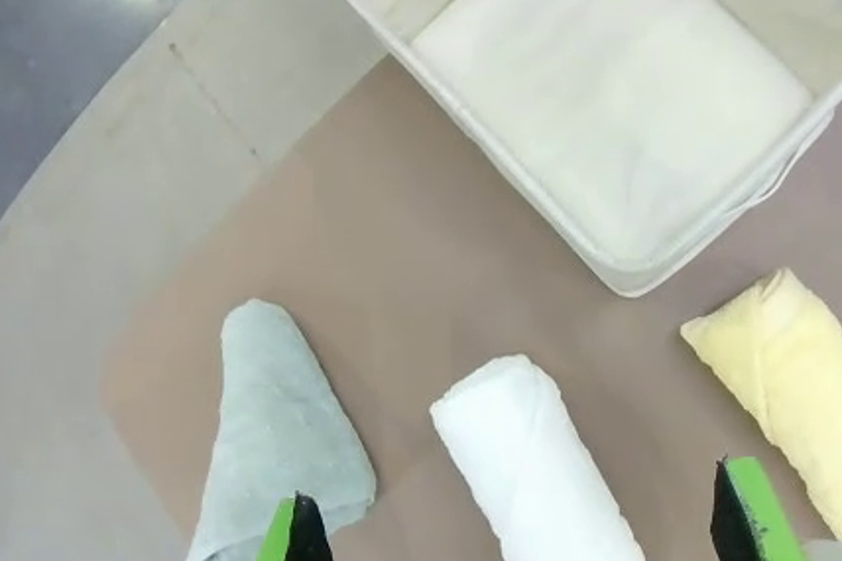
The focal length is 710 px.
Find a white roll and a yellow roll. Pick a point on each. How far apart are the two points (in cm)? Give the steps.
White roll: pixel (573, 558), depth ~ 42.5 cm
Yellow roll: pixel (774, 343), depth ~ 40.1 cm
Gap in the image plane ~ 18.1 cm
Depth gap = 42.5 - 40.1 = 2.4 cm
Straight-line distance = sqrt(gap in the image plane**2 + depth gap**2) = sqrt(18.1**2 + 2.4**2) = 18.3 cm
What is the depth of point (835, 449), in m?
0.390
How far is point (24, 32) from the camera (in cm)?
185.4
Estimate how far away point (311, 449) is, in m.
0.465
